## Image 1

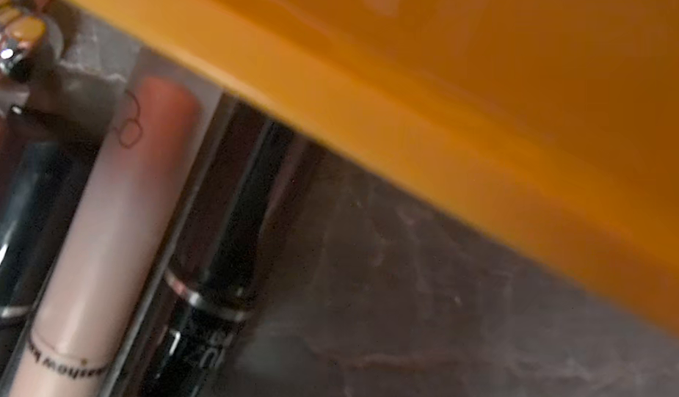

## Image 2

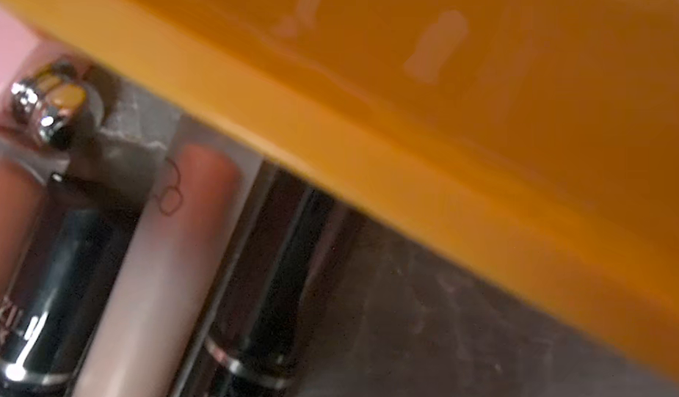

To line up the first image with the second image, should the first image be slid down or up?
Down.
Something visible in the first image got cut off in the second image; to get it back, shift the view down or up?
Down.
